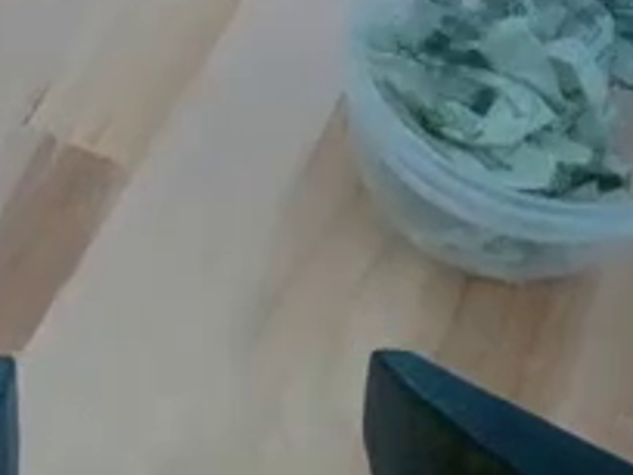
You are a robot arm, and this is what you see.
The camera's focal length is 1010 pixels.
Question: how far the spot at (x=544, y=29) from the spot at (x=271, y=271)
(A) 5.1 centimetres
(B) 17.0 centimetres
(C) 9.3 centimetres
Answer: (C) 9.3 centimetres

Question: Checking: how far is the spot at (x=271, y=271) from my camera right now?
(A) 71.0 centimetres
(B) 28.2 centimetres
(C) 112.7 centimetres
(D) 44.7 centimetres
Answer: (B) 28.2 centimetres

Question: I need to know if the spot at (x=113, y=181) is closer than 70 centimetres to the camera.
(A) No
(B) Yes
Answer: (B) Yes

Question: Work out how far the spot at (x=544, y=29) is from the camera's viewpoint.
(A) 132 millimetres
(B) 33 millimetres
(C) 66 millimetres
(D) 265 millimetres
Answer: (D) 265 millimetres

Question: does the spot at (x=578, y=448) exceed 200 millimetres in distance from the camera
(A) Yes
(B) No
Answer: (B) No

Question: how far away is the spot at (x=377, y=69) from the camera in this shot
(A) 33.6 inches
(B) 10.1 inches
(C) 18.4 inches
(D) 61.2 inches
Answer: (B) 10.1 inches

